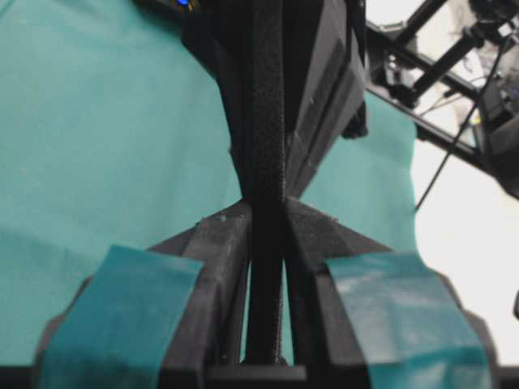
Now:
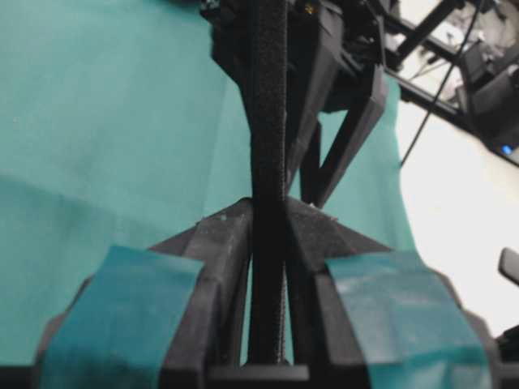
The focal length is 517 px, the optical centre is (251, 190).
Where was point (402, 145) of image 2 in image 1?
[418, 189]
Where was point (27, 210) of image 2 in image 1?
[31, 263]
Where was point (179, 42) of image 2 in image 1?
[193, 82]
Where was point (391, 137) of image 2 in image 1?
[406, 180]
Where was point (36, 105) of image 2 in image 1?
[46, 151]
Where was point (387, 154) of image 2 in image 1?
[401, 198]
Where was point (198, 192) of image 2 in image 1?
hidden
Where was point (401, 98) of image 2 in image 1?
[416, 137]
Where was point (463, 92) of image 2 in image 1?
[481, 131]
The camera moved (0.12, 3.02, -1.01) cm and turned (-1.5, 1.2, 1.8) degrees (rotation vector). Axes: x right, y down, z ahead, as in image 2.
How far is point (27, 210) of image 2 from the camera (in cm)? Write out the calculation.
Match in image 1: (31, 263)
Lens distortion: small
Without the rotation = (31, 263) rotated by (1.5, -1.2, -1.8) degrees = (21, 257)
Disparity in y = 257 − 210 = 47 px
Pixels from centre = 257 − 190 = 67 px
Depth = (focal length × move down − pixels from centre × move ahead) ÷ disparity = (517 × 3.02 − 67 × (-1.01)) ÷ 47 = (1561.34 − (-67.67)) ÷ 47 = 1629.01 ÷ 47 = 34.7 cm
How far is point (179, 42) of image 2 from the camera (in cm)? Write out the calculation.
Match in image 1: (193, 82)
Lens distortion: small
Without the rotation = (193, 82) rotated by (1.5, -1.2, -1.8) degrees = (178, 70)
Disparity in y = 70 − 42 = 28 px
Pixels from centre = 70 − 190 = -120 px
Depth = (focal length × move down − pixels from centre × move ahead) ÷ disparity = (517 × 3.02 − (-120) × (-1.01)) ÷ 28 = (1561.34 − 121.2) ÷ 28 = 1440.14 ÷ 28 = 51.4 cm
